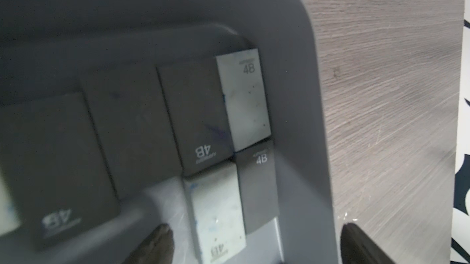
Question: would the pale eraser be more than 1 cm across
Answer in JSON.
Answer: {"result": true}

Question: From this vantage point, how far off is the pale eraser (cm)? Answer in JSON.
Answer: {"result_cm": 10.4}

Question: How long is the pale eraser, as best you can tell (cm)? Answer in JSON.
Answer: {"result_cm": 4.4}

